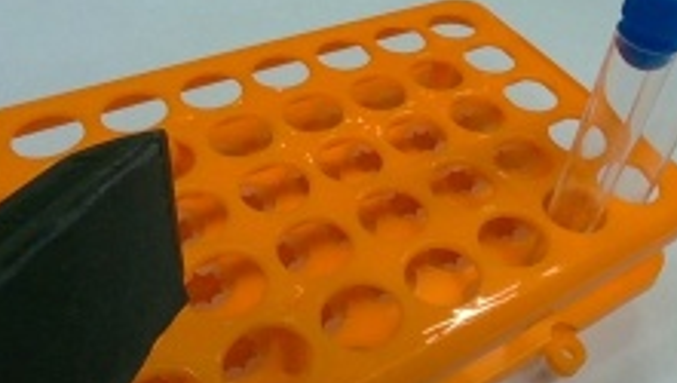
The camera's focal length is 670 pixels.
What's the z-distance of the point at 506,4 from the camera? About 33.8 cm.
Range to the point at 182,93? About 20.6 cm.
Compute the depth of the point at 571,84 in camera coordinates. About 21.3 cm.
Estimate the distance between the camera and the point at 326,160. About 19.0 cm.
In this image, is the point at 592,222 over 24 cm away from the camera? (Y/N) N.
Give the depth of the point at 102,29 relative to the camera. About 30.6 cm.
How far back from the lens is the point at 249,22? About 31.5 cm.
